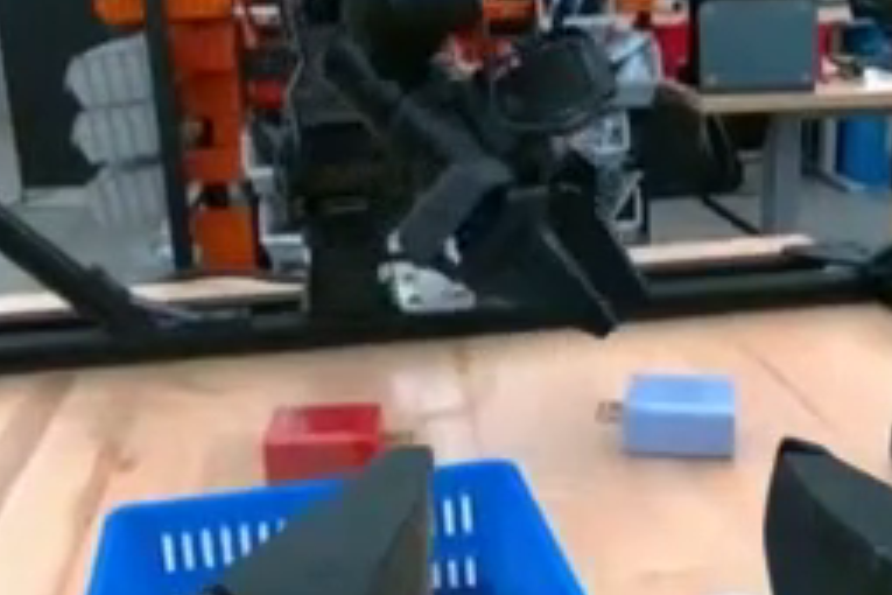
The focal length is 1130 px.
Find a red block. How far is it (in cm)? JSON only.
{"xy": [323, 435], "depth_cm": 53.0}
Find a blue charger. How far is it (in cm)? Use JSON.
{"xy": [680, 425], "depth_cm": 54.6}
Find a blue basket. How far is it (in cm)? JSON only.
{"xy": [508, 593], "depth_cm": 40.7}
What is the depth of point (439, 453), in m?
0.569
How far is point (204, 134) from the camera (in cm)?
259.7
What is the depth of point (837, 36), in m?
2.675
